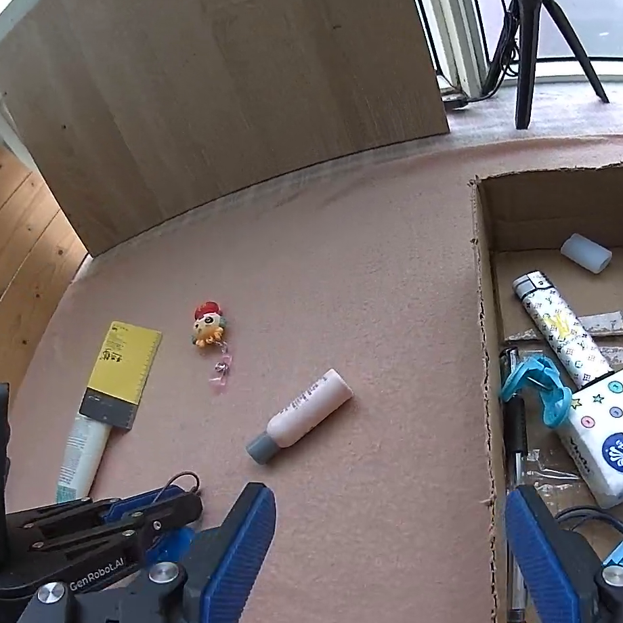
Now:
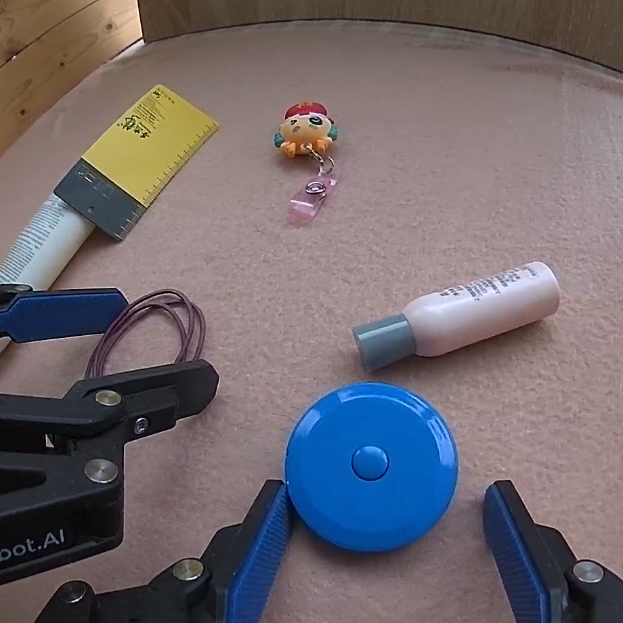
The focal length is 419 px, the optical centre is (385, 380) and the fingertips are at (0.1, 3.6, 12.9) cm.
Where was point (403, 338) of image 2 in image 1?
[268, 443]
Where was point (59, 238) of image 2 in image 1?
[94, 438]
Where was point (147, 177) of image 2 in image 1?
[130, 385]
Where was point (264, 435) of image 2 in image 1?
[224, 510]
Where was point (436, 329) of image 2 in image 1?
[281, 433]
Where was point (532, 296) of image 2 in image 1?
[326, 394]
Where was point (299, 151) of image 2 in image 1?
[207, 343]
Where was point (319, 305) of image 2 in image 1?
[238, 435]
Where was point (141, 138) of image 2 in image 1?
[117, 362]
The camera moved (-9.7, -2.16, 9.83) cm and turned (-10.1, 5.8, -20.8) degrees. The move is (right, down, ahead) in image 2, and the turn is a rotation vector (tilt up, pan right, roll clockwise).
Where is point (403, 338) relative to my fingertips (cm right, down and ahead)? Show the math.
Match in image 1: (268, 443)
Lens distortion: small
With the camera's turn undone = (268, 443) rotated by (10.1, -5.8, 20.8) degrees = (220, 316)
Parallax in x = 220 - 403 = -183 px
Pixels from centre = 220 - 385 = -165 px
Depth = (focal length * move right - pixels from centre * move ahead) / parallax = (419 * (-9.7) - (-165) * 9.83) / (-183) = (-4064.3 - (-1621.95)) / (-183) = -2442.35 / (-183) = 13.3 cm
Right of the camera = (x - centre x) * depth / focal length = (403 - 385) * 13.3 / 419 = 0.6 cm
Down from the camera = (y - centre y) * depth / focal length = (338 - 380) * 13.3 / 419 = -1.3 cm
From the fingertips = (right, down, depth) - fingertips = (0.6, -1.3, 13.3) - (0.1, 3.6, 12.9) = (0.5, -4.9, 0.4) cm
Would the fingertips close on that exact spot? no
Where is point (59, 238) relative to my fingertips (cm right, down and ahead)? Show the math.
Match in image 1: (94, 438)
Lens distortion: too large to triangulate
Depth by eye ~ 14.6 cm
Right of the camera ~ -15.5 cm
Down from the camera ~ -6.7 cm
From the fingertips = (right, down, depth) - fingertips = (-15.5, -6.7, 14.6) - (0.1, 3.6, 12.9) = (-15.6, -10.3, 1.7) cm
Would the fingertips close on that exact spot? no
